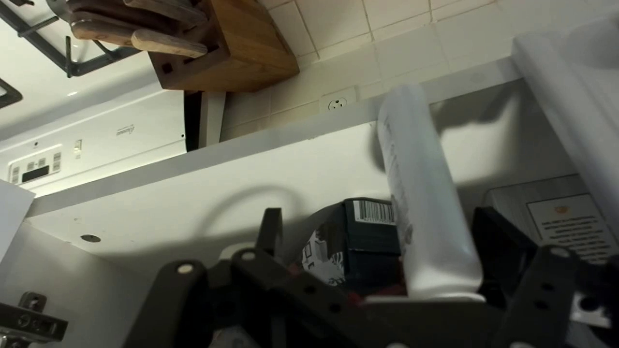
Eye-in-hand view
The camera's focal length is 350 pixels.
Pixel (402, 157) lies at roughly 157 mm from the camera.
From where the picture was taken, pixel (545, 98) is about 161 mm away.
The z-distance from the camera to pixel (565, 253) is 116 mm.
The camera sees pixel (225, 158) at a depth of 230 mm.
Of pixel (96, 19) and pixel (449, 35), the camera is closer to pixel (96, 19).
The depth of pixel (88, 208) is 267 mm.
The direct distance between pixel (449, 35) and pixel (565, 253) works out to 625 mm.
